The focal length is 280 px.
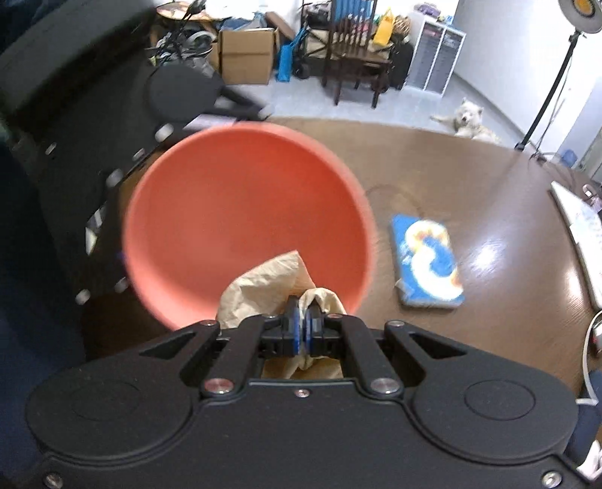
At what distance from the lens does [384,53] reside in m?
2.158

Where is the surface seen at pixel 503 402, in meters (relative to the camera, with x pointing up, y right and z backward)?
(-0.034, 0.043, -0.040)

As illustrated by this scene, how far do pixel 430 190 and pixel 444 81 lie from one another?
10.266 feet

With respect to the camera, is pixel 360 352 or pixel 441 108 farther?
pixel 441 108

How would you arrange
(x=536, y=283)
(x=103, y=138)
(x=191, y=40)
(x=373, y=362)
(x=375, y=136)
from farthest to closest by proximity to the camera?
1. (x=191, y=40)
2. (x=375, y=136)
3. (x=536, y=283)
4. (x=103, y=138)
5. (x=373, y=362)

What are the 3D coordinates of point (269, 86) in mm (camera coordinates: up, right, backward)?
(1412, -286, -2351)

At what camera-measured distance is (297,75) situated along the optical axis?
250.3 cm

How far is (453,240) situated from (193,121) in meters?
0.288

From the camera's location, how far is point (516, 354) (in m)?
0.210

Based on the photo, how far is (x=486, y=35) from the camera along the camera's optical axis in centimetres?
231.4

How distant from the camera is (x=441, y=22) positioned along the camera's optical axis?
2.002 meters

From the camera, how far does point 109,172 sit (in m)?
0.134

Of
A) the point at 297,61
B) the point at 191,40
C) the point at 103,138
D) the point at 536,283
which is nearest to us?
the point at 103,138

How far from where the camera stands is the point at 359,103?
7.544ft

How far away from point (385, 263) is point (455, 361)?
20.7cm

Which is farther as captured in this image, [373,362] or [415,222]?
[415,222]

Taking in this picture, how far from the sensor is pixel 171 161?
0.150m

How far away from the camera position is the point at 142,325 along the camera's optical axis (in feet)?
0.657

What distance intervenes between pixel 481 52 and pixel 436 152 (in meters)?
3.801

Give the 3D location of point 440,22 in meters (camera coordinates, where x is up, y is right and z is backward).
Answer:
(2.260, 1.460, -2.011)

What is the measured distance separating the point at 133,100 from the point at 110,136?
26 millimetres

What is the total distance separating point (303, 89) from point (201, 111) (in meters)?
2.552

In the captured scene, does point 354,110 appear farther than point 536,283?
Yes
